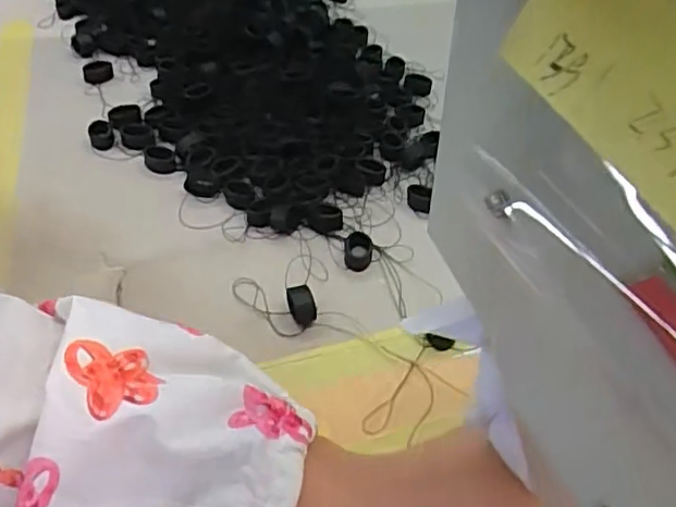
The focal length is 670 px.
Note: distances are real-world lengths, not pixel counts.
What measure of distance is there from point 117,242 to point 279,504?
0.204 meters

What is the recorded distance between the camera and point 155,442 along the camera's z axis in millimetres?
202

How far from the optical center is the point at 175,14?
0.545m

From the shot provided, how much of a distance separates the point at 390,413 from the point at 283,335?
6.5 centimetres

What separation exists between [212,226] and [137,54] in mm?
205

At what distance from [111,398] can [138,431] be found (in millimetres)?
13

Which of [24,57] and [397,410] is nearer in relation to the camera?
[397,410]

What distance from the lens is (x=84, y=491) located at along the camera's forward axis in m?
0.200

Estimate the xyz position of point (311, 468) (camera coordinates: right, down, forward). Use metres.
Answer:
(-0.008, 0.070, 0.218)

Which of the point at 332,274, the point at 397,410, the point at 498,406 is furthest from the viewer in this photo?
the point at 332,274

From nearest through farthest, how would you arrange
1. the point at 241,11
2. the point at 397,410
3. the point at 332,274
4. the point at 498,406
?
the point at 498,406 → the point at 397,410 → the point at 332,274 → the point at 241,11

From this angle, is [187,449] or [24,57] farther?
[24,57]

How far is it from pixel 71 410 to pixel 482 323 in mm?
124

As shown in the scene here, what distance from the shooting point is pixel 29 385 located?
223 mm

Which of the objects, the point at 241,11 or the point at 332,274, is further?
the point at 241,11

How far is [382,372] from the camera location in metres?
0.304

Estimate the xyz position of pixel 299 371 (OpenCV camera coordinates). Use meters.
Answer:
(-0.017, 0.054, 0.304)

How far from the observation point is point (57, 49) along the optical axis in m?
0.518

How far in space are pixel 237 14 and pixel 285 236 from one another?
0.735ft

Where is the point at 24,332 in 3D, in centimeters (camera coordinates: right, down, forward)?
(-11.0, 2.8, 23.7)

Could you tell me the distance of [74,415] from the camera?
19.8 cm

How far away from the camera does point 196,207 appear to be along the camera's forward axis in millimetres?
389

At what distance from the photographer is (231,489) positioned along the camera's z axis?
0.205 m
